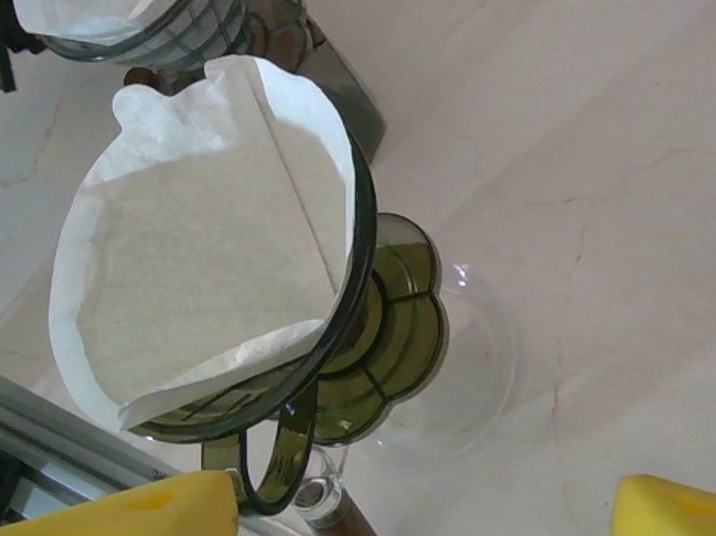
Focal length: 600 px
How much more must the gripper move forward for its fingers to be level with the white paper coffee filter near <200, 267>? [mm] approx. 112 mm
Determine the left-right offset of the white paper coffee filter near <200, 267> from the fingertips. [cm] left: 7 cm
